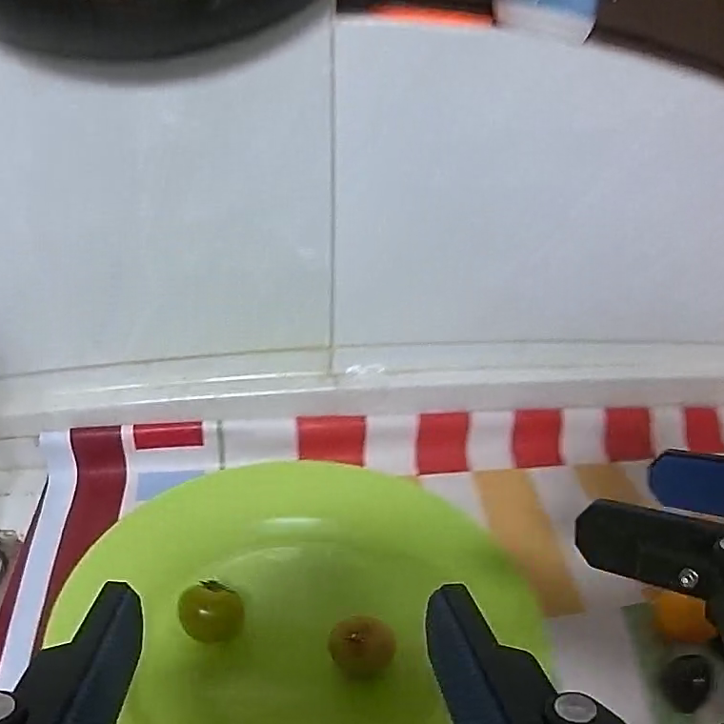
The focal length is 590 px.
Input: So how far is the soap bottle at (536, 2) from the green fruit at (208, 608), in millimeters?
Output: 339 mm
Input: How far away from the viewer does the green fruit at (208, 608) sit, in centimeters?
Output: 23.9 cm
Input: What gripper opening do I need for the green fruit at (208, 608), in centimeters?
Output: 2.8 cm
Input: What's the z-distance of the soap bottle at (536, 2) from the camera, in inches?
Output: 8.5 in
